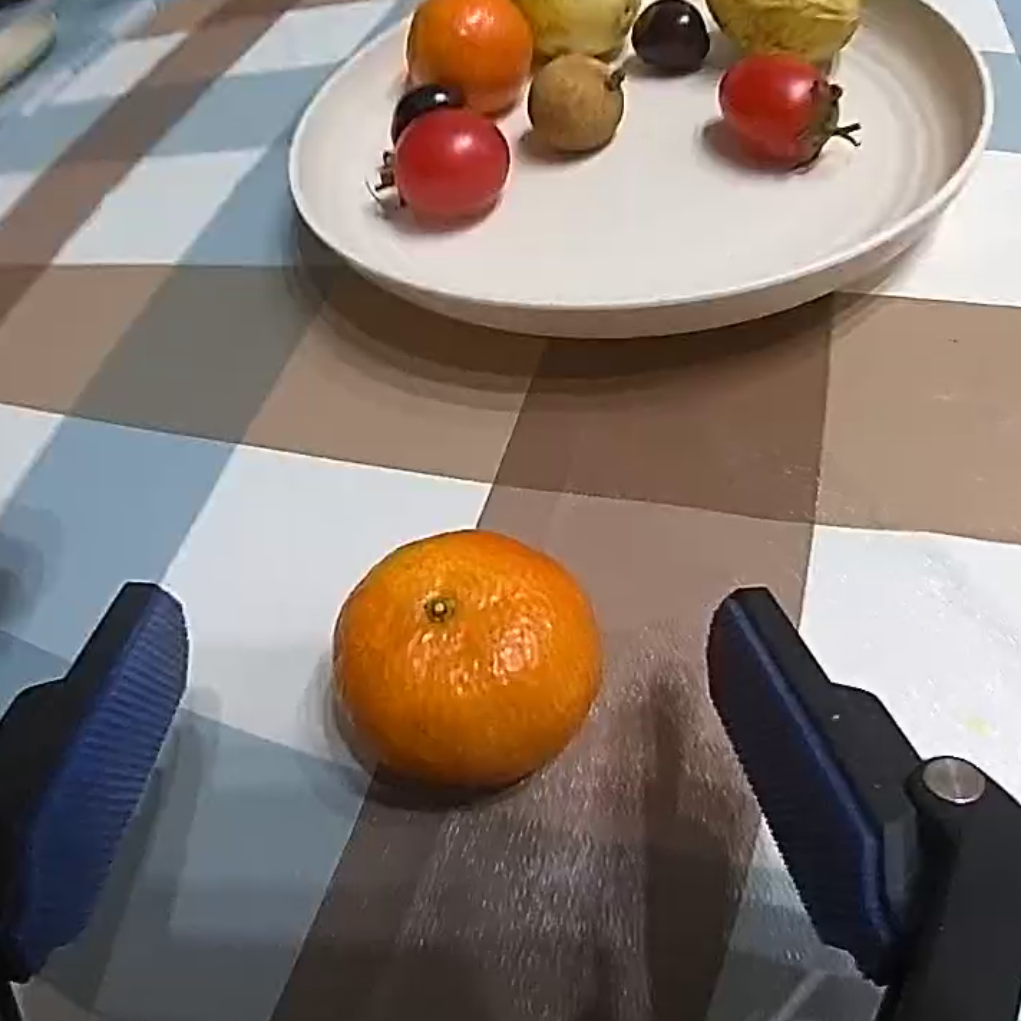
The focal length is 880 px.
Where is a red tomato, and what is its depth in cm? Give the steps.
Location: (446, 164)
Opposite edges: (394, 150), (505, 183)
Size in the image = √((505 − 394)² + (183 − 150)²) = 116 px
Real size ≈ 3.1 cm
Depth = focal length × real size / size in the image = 880 × 3.1 / 116 = 23.5 cm
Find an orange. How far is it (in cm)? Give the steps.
Location: (462, 648)
Opposite edges: (334, 658), (600, 658)
Size in the image = 600 − 334 = 266 px
Real size ≈ 4.0 cm
Depth = focal length × real size / size in the image = 880 × 4.0 / 266 = 13.2 cm
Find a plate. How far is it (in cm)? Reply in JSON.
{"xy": [654, 235], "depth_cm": 21.7}
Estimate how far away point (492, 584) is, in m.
0.128
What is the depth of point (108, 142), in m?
0.369
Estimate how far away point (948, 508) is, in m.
0.146
